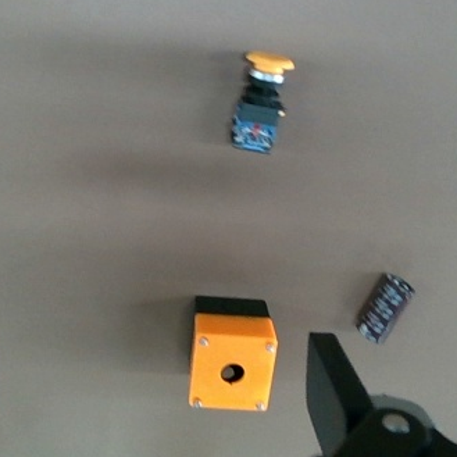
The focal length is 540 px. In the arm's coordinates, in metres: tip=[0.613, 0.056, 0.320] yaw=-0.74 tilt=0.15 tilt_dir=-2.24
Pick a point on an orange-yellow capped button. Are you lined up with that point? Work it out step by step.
Orange-yellow capped button: at (264, 102)
Going straight down, the gripper lands at: (170, 124)
Offset right in the picture ≈ 0.079 m
Offset up in the picture ≈ 0.023 m
Picture right, in the arm's axes = (cos(yaw), sin(yaw)) = (cos(-0.74), sin(-0.74)) = (0.738, -0.674)
Picture up, in the arm's axes = (-sin(yaw), cos(yaw)) = (0.674, 0.738)
Move = offset right × picture right + offset up × picture up = 0.079 × (0.738, -0.674) + 0.023 × (0.674, 0.738) = (0.074, -0.036) m
Goal = tip + move = (0.613, 0.056) + (0.074, -0.036) = (0.687, 0.020) m
Length of the move = √(0.074² + (-0.036)²) = 0.082 m
Lined up (within 0.02 m)? 0.082 ≥ 0.02, so no
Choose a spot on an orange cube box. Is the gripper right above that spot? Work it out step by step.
Orange cube box: at (232, 356)
Going straight down, the gripper lands at: (170, 124)
Offset right in the picture ≈ 0.050 m
Offset up in the picture ≈ -0.199 m
Picture right, in the arm's axes = (cos(yaw), sin(yaw)) = (cos(-0.74), sin(-0.74)) = (0.738, -0.674)
Picture up, in the arm's axes = (-sin(yaw), cos(yaw)) = (0.674, 0.738)
Move = offset right × picture right + offset up × picture up = 0.050 × (0.738, -0.674) + (-0.199) × (0.674, 0.738) = (-0.097, -0.181) m
Goal = tip + move = (0.613, 0.056) + (-0.097, -0.181) = (0.516, -0.125) m
Length of the move = √((-0.097)² + (-0.181)²) = 0.205 m
Lined up (within 0.02 m)? 0.205 ≥ 0.02, so no
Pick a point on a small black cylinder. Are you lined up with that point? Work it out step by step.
Small black cylinder: at (385, 307)
Going straight down, the gripper lands at: (170, 124)
Offset right in the picture ≈ 0.199 m
Offset up in the picture ≈ -0.178 m
Picture right, in the arm's axes = (cos(yaw), sin(yaw)) = (cos(-0.74), sin(-0.74)) = (0.738, -0.674)
Picture up, in the arm's axes = (-sin(yaw), cos(yaw)) = (0.674, 0.738)
Move = offset right × picture right + offset up × picture up = 0.199 × (0.738, -0.674) + (-0.178) × (0.674, 0.738) = (0.027, -0.265) m
Goal = tip + move = (0.613, 0.056) + (0.027, -0.265) = (0.640, -0.209) m
Length of the move = √(0.027² + (-0.265)²) = 0.266 m
Lined up (within 0.02 m)? 0.266 ≥ 0.02, so no
